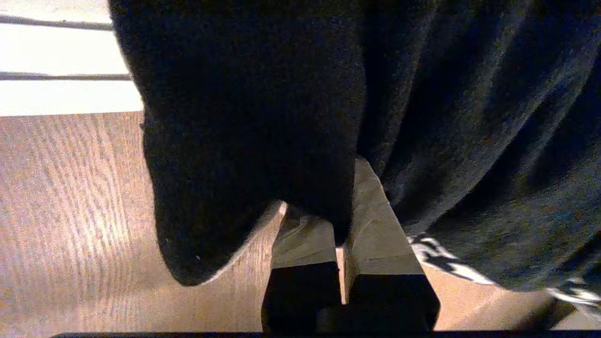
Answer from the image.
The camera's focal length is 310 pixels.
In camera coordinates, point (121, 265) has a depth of 17.3 in.
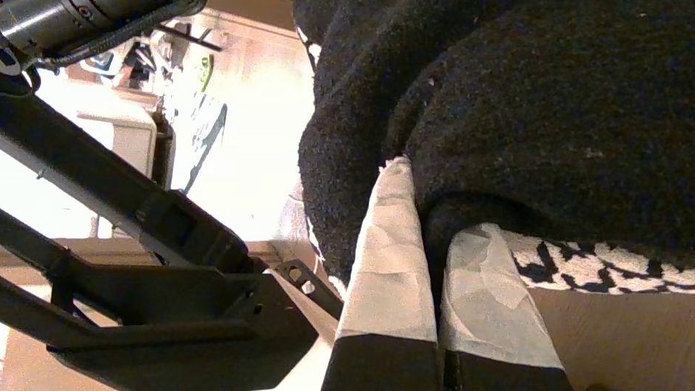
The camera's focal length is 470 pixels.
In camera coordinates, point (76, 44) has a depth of 13.8 in.
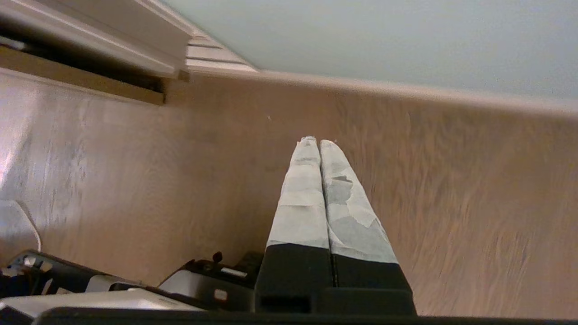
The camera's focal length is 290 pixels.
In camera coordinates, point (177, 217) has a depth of 40.3 in.
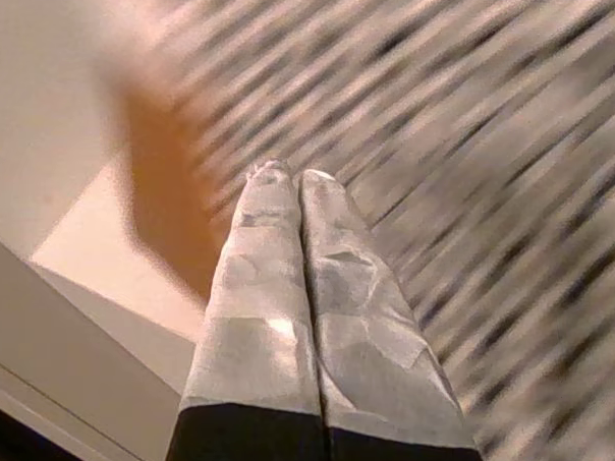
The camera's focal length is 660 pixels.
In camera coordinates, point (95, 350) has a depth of 26.0 in.
